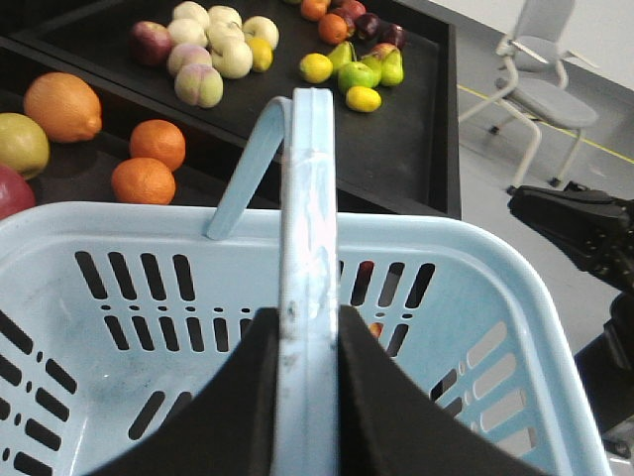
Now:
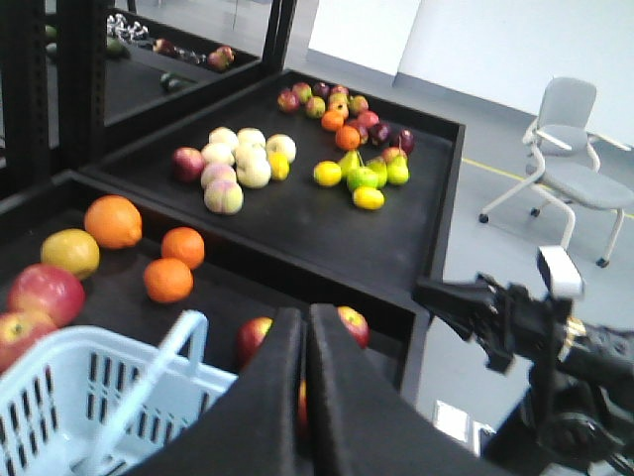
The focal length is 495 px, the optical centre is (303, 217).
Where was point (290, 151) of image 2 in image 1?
[273, 36]
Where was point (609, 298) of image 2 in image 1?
hidden
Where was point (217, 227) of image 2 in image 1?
[199, 121]
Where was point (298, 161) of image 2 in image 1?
[280, 50]
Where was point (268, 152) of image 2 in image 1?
[246, 36]
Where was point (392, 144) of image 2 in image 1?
[382, 40]
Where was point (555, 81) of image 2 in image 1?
out of view
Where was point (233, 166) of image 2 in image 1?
[207, 48]
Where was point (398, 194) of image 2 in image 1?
[391, 98]
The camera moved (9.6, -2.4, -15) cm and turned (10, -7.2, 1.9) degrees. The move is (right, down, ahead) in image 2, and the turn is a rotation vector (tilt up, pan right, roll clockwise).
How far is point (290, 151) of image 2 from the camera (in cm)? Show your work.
Same point in image 1: (273, 36)
Lens distortion: small
With the camera's turn undone = (273, 36) rotated by (-10, 7.2, -1.9) degrees = (331, 129)
Shift in x = 331 - 290 = 41 px
Pixels from centre = 331 - 303 = 28 px
Depth = (focal length × move right - pixels from centre × move ahead) / shift = (495 × 9.6 - 28 × (-15)) / 41 = (4752 - (-420)) / 41 = 5172 / 41 = 126.1 cm
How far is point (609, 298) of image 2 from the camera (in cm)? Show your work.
Same point in image 1: hidden, so can't triangulate
Estimated depth ≈ 229.8 cm
